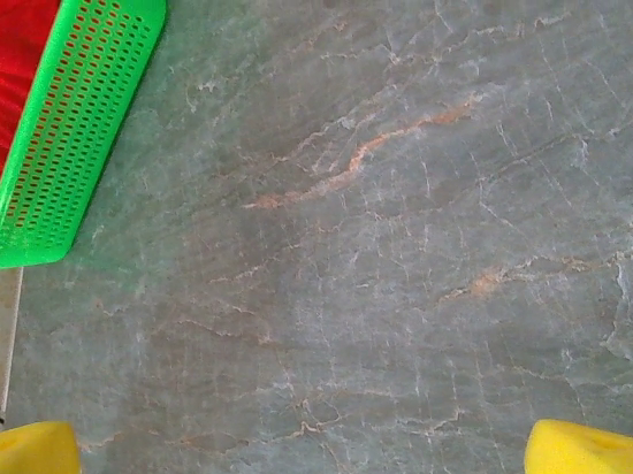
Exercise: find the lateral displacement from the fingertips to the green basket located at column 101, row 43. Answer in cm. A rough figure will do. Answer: 16 centimeters to the left.
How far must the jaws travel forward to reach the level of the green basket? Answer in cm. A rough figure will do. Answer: 34 centimeters.
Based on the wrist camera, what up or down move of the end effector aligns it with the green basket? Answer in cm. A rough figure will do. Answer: 8 centimeters up.
